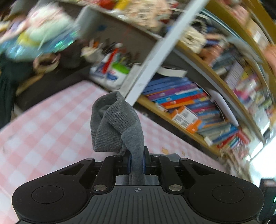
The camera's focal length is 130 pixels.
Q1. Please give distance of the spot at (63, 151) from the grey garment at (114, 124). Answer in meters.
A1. About 0.150 meters.

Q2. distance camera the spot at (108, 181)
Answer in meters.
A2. About 0.065 meters.

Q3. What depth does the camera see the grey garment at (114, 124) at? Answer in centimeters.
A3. About 13.3 centimeters.

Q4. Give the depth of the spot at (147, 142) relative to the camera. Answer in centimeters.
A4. About 39.3 centimeters.

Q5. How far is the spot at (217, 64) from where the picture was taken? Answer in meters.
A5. About 0.473 meters.

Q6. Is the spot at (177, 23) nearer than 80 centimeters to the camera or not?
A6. Yes.

